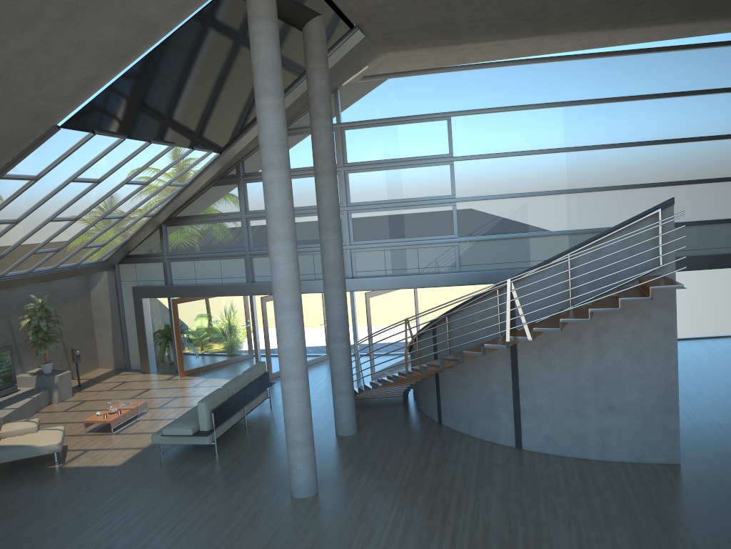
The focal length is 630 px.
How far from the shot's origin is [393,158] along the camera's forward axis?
14.1 m

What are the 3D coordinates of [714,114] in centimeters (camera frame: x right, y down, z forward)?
(743, -339, 1346)

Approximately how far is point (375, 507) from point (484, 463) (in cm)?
197

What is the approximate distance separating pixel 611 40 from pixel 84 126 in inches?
440

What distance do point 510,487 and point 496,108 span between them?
8.32 meters

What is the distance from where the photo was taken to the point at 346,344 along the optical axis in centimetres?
1068

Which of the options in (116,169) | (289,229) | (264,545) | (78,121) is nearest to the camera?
(264,545)

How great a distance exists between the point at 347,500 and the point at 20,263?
8.54 m

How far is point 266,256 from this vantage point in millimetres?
15084

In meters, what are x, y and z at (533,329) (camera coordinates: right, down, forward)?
(2.13, 0.69, 8.03)

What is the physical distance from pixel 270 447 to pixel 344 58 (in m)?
7.61

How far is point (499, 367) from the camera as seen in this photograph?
9708mm

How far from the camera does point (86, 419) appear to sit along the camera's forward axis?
11975 mm

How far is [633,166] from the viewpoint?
13.6m

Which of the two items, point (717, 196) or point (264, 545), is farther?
point (717, 196)

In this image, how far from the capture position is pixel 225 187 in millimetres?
15229

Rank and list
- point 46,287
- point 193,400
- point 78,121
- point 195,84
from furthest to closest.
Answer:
point 46,287 > point 193,400 > point 195,84 > point 78,121

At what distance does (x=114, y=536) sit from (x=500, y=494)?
4.90 m

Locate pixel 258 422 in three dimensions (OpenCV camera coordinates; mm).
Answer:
(-2006, 2766, 11821)

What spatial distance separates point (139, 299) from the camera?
16264 mm

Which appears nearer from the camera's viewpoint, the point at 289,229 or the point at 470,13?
the point at 289,229

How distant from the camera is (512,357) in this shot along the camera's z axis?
9510mm
